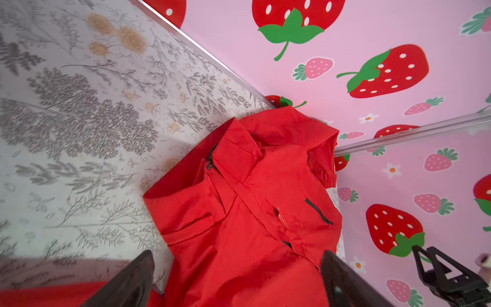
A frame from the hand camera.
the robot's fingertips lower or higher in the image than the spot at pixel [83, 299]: higher
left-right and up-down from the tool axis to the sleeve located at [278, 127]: 101 millimetres right; 52 millimetres down
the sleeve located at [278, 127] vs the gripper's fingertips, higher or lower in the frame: higher
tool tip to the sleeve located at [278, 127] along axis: 379 millimetres
